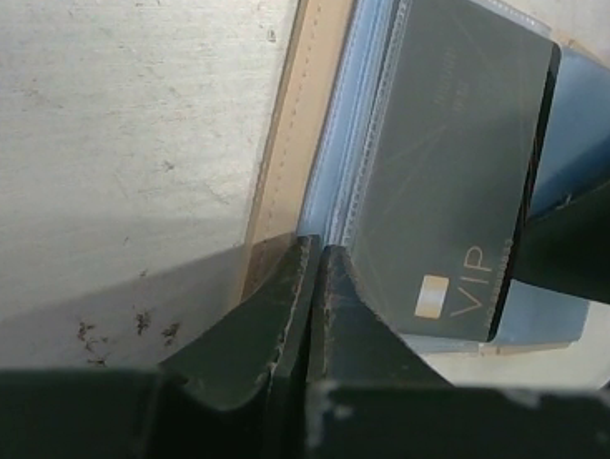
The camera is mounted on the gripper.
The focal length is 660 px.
How far is the spot at (225,117) from the spot at (186,168)? Measure in cm.
1.4 centimetres

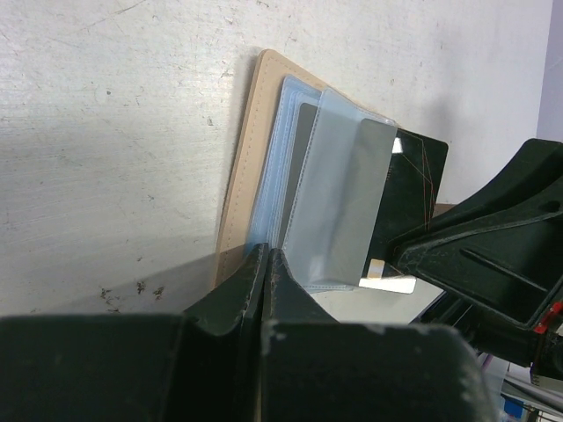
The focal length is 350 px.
How far is the spot at (350,49) from the spot at (152,61)? Measure in cm.
11.3 centimetres

